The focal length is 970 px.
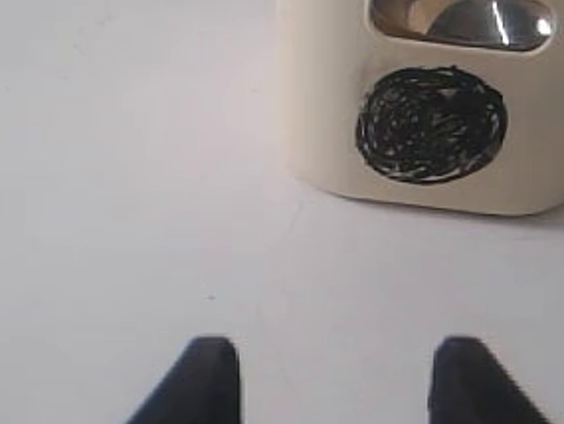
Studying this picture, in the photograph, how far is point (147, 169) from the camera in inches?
19.23

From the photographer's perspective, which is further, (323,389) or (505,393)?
(323,389)

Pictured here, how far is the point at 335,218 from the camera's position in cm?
46.3

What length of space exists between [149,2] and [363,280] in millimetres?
318

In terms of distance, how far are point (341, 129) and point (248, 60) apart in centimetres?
17.3

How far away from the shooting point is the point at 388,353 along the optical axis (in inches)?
15.28

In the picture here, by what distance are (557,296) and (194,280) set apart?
0.517 feet

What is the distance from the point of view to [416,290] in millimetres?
422

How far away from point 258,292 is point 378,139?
0.296 ft

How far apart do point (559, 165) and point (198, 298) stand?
17.8 centimetres

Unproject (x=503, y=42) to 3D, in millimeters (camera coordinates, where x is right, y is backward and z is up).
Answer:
(97, -418, 74)

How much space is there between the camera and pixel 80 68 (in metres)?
0.575

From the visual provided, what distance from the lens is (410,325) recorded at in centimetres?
40.2

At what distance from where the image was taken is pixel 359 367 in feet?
1.249

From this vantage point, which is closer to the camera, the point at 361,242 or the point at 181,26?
the point at 361,242

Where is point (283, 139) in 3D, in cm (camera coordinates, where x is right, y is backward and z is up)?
(0.1, -48.1, 3.6)

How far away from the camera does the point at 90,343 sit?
38.3 centimetres

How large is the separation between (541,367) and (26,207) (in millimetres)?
238

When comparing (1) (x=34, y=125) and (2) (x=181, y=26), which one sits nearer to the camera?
(1) (x=34, y=125)

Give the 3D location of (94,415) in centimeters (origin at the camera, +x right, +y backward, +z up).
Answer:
(-6.6, -35.3, -7.1)

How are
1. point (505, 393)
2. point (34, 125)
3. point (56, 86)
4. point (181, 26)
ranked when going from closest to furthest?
point (505, 393) < point (34, 125) < point (56, 86) < point (181, 26)

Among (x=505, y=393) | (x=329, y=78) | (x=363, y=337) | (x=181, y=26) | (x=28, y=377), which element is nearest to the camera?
(x=505, y=393)

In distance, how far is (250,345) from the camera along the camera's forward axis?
1.272 feet
